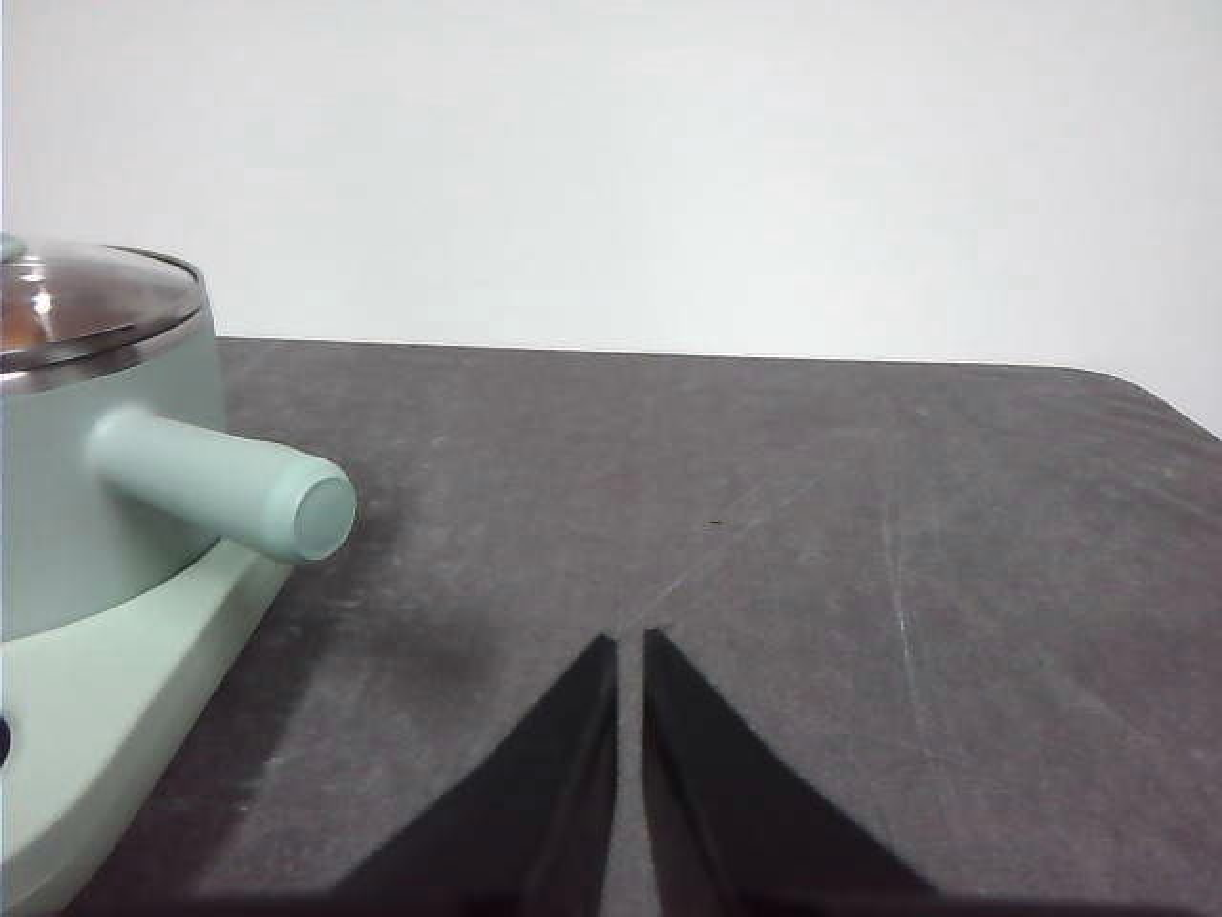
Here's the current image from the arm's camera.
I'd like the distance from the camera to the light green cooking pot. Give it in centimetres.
Estimated at 26.9 centimetres.
